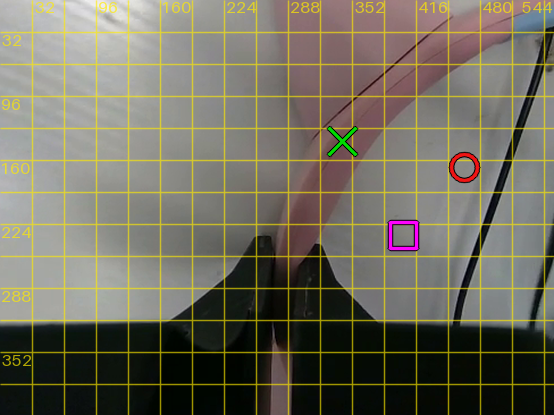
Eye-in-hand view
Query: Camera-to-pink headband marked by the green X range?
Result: 4.7 in
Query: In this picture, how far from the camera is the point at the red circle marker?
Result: 6.2 in
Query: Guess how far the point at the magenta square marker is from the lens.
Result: 6.4 in
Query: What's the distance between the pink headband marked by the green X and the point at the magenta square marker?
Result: 2.4 in
